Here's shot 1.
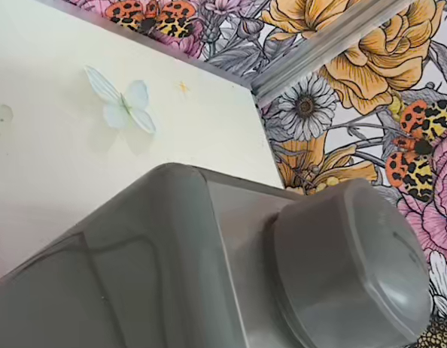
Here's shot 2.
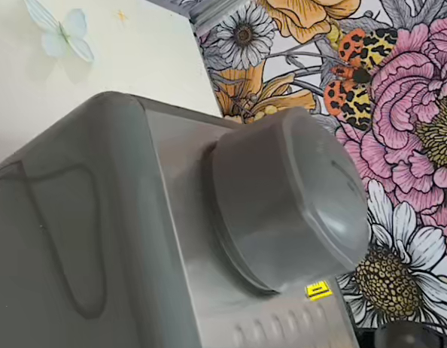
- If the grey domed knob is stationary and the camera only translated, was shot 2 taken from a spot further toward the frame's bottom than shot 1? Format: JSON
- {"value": "yes"}
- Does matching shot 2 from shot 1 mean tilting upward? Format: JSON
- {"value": "no"}
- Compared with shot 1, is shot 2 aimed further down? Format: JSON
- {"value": "yes"}
